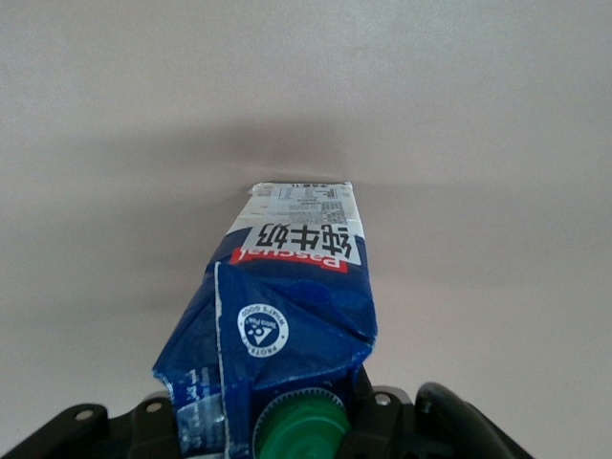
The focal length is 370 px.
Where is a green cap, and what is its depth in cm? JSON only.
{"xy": [302, 425], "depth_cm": 10.3}
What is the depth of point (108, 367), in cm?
35.1
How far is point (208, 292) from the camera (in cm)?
12.4
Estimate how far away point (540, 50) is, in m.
0.248
